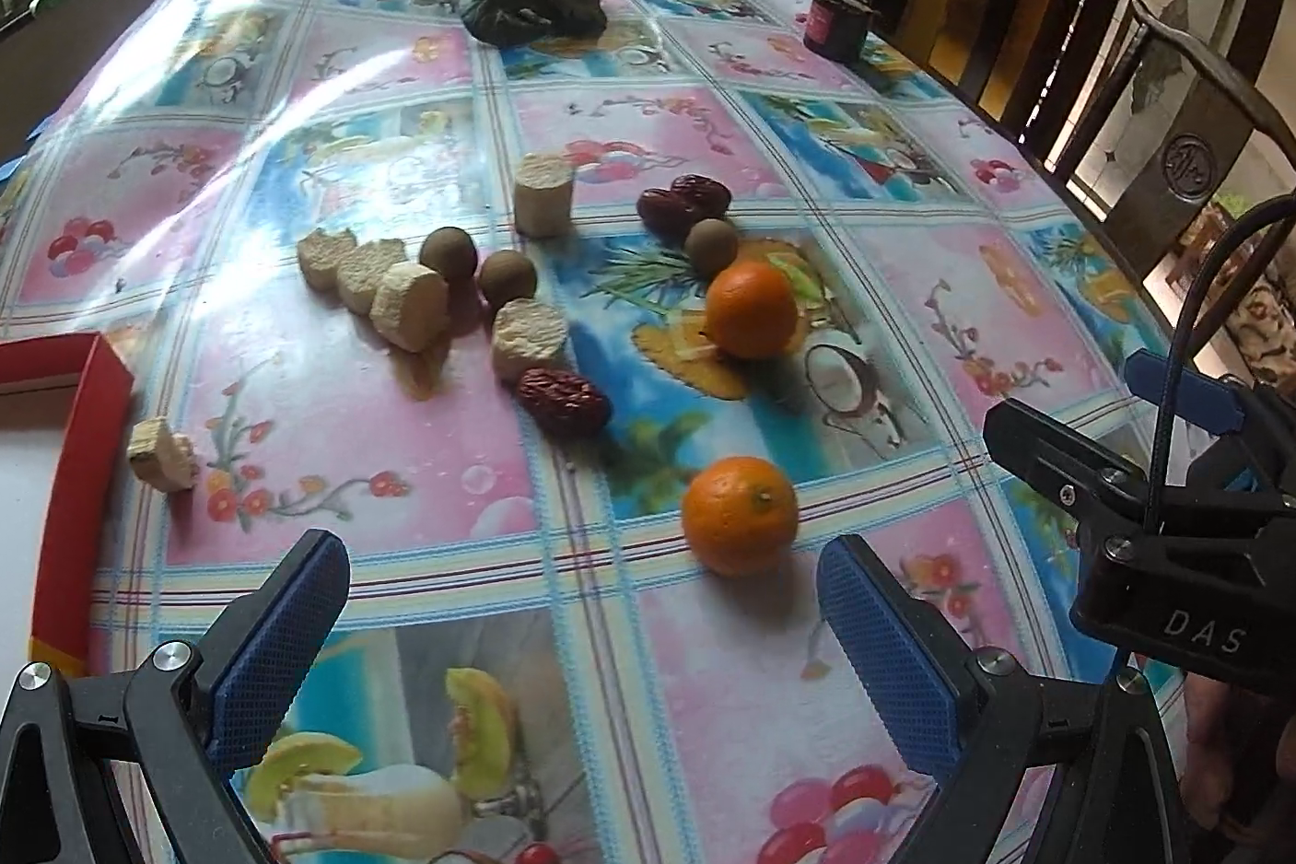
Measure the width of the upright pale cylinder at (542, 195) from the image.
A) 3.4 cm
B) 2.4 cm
B)
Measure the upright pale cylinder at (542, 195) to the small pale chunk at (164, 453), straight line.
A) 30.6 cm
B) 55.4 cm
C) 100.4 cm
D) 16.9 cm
D)
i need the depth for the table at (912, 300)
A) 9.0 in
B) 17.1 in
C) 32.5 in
A)
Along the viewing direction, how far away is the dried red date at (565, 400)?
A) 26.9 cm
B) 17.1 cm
B)
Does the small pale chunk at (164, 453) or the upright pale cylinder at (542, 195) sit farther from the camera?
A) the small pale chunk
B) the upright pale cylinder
B)
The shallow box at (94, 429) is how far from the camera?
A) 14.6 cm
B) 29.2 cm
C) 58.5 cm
A)
